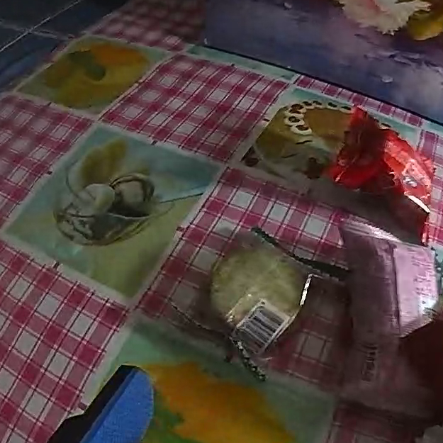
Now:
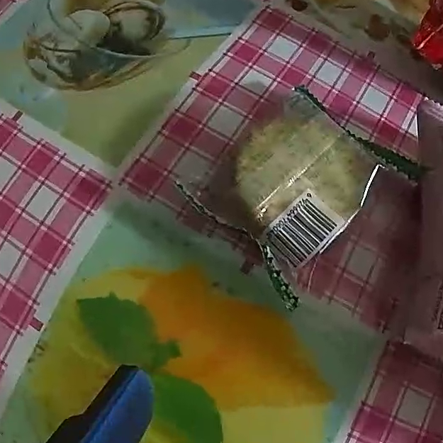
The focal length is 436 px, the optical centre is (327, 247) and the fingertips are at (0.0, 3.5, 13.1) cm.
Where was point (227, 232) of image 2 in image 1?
[212, 335]
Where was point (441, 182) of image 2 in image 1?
[359, 278]
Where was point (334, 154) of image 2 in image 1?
[279, 271]
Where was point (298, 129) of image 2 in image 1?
[250, 257]
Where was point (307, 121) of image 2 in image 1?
[255, 251]
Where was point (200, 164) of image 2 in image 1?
[190, 291]
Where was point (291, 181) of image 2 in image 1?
[250, 294]
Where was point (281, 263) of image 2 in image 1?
[249, 351]
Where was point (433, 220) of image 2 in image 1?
[356, 306]
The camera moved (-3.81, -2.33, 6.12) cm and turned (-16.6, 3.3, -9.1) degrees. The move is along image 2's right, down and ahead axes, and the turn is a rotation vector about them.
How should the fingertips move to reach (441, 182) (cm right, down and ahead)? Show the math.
Same point in image 1: (359, 278)
Lens distortion: small
Without the rotation = (359, 278) rotated by (16.6, -3.3, 9.1) degrees = (339, 153)
Shift in x = 339 - 441 = -102 px
Pixels from centre = 339 - 327 = 12 px
Depth = (focal length · move right - pixels from centre · move ahead) / shift = (436 · (-3.81) - 12 · 6.12) / (-102) = (-1661.16 - 73.44) / (-102) = -1734.6 / (-102) = 17.0 cm
Right of the camera ≈ 4.6 cm
Down from the camera ≈ -2.6 cm
From the fingertips = (right, down, depth) - fingertips = (4.6, -2.6, 17.0) - (0.0, 3.5, 13.1) = (4.6, -6.1, 3.9) cm
Would the fingertips close on that exact spot? no
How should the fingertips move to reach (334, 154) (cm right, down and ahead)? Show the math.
Same point in image 1: (279, 271)
Lens distortion: small
Without the rotation = (279, 271) rotated by (16.6, -3.3, 9.1) degrees = (259, 132)
Shift in x = 259 - 334 = -75 px
Pixels from centre = 259 - 327 = -68 px
Depth = (focal length · move right - pixels from centre · move ahead) / shift = (436 · (-3.81) - (-68) · 6.12) / (-75) = (-1661.16 - (-416.16)) / (-75) = -1245 / (-75) = 16.6 cm
Right of the camera = (x - centre x) · depth / focal length = (334 - 327) · 16.6 / 436 = 0.3 cm
Down from the camera = (y - centre y) · depth / focal length = (154 - 247) · 16.6 / 436 = -3.5 cm
From the fingertips = (right, down, depth) - fingertips = (0.3, -3.5, 16.6) - (0.0, 3.5, 13.1) = (0.3, -7.0, 3.5) cm
Would the fingertips close on that exact spot? no
